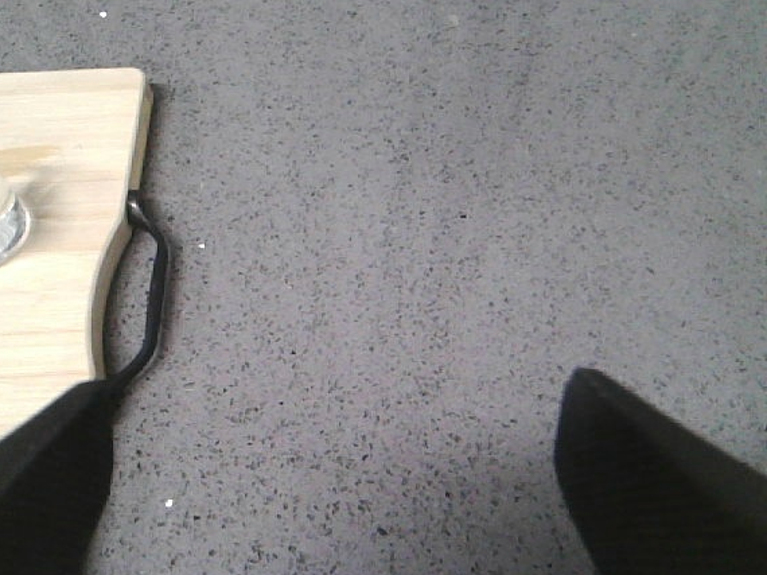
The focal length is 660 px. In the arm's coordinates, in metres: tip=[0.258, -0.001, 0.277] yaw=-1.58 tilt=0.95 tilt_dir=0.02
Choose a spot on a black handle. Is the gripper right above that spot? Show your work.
Black handle: at (137, 217)
Spot straight below the gripper: (371, 563)
Offset right in the picture: about -0.104 m
Offset up in the picture: about 0.154 m
Picture right, in the arm's axes = (cos(yaw), sin(yaw)) = (cos(-1.58), sin(-1.58)) = (-0.009, -1.000)
Picture up, in the arm's axes = (-sin(yaw), cos(yaw)) = (1.000, -0.009)
Move = offset right * picture right + offset up * picture up = -0.104 * (-0.009, -1.000) + 0.154 * (1.000, -0.009) = (0.155, 0.103) m
Target = tip + move = (0.258, -0.001) + (0.155, 0.103) = (0.413, 0.102) m
Length of the move = sqrt(0.155^2 + 0.103^2) = 0.186 m
Lined up (within 0.02 m)? 0.186 >= 0.02, so no
